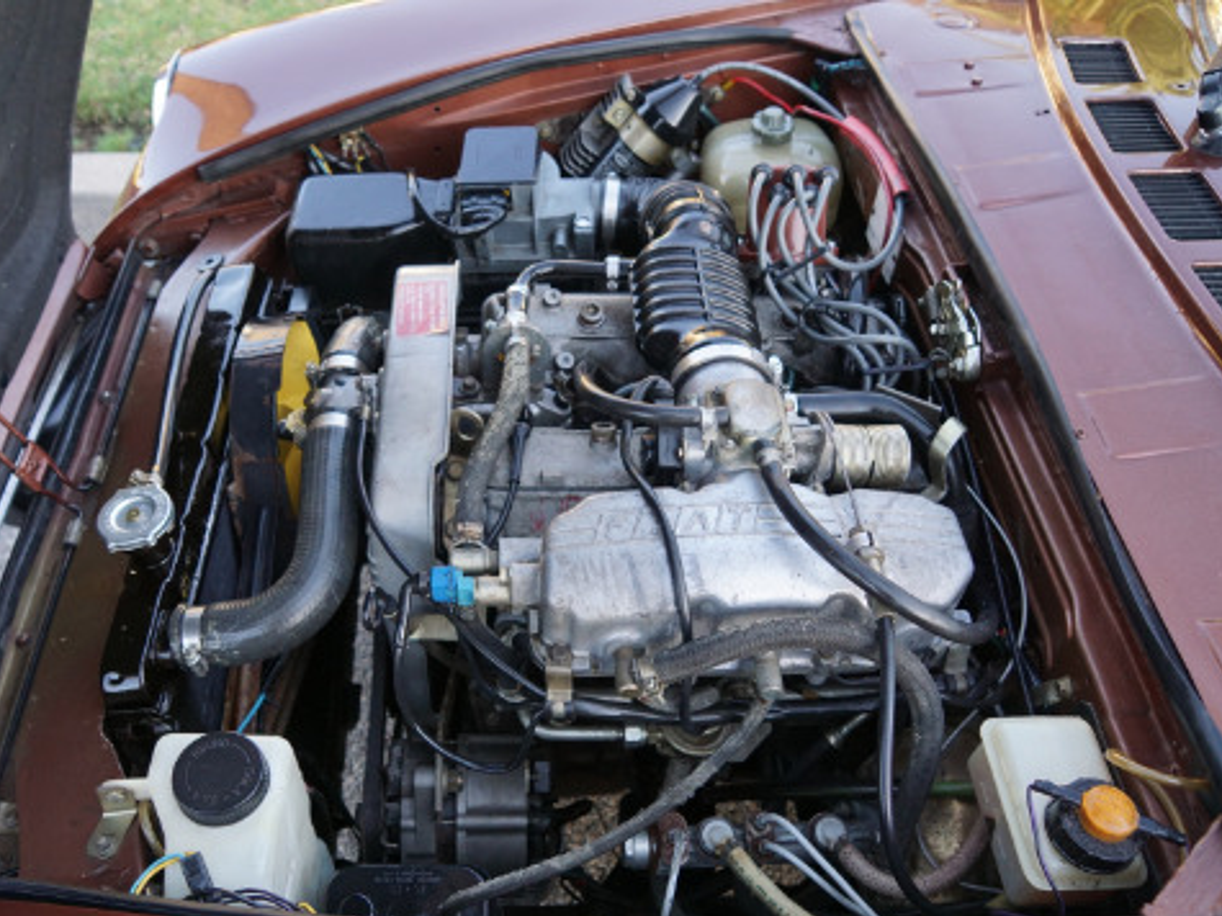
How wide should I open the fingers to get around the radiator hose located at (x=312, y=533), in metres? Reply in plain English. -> My estimate is 0.05 m.
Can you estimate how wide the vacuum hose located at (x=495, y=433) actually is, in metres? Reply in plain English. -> Close to 0.02 m.
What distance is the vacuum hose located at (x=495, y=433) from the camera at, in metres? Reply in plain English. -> Maybe 1.25 m.
